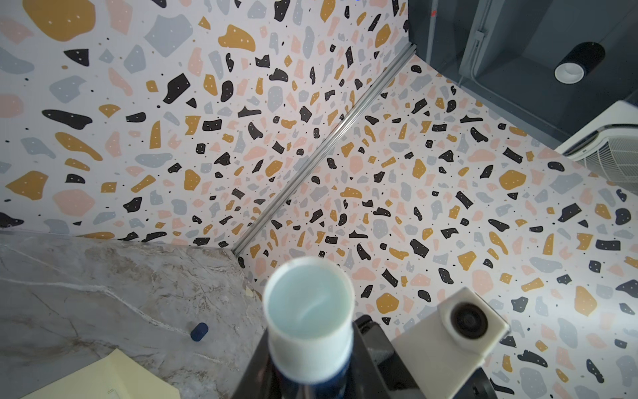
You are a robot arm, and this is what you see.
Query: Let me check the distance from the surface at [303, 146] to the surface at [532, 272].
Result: 729 millimetres
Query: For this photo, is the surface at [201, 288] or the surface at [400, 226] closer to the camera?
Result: the surface at [201, 288]
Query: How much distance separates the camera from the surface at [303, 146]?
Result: 758 millimetres
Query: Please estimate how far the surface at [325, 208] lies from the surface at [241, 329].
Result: 434 millimetres
